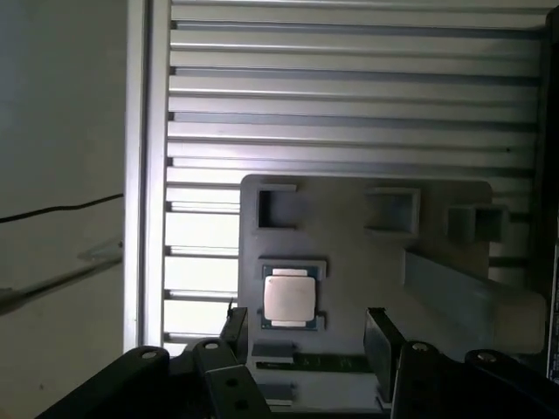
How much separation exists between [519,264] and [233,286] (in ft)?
0.83

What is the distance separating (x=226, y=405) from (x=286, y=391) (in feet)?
0.79

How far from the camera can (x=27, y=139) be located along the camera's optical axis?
3.708 ft

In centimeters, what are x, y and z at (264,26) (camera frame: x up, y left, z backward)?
(16.3, 1.4, -29.8)

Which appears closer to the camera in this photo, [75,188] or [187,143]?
[187,143]

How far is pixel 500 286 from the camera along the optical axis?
0.17m

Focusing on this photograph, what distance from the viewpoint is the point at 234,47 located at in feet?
0.98

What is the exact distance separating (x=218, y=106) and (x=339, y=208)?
0.451ft

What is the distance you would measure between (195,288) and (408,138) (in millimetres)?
230

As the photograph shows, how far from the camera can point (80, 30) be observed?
3.660ft

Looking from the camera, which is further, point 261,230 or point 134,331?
point 134,331

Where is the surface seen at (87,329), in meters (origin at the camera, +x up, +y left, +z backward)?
(-0.395, 0.657, -1.167)

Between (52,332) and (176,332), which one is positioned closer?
(176,332)

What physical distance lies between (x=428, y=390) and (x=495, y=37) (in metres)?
0.32

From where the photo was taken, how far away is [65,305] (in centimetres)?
116.2

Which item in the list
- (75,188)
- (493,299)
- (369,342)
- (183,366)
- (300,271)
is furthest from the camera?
(75,188)

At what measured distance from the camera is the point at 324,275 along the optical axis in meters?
0.29

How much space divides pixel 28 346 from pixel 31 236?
0.38 metres

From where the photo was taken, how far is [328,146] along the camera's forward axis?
0.989 feet

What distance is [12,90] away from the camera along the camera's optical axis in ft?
3.70

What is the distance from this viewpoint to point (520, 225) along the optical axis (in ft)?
0.99

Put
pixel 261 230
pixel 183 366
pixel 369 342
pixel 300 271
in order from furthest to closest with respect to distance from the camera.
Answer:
pixel 300 271, pixel 261 230, pixel 369 342, pixel 183 366

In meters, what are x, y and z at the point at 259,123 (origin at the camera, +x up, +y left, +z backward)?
(0.079, 0.018, -0.302)
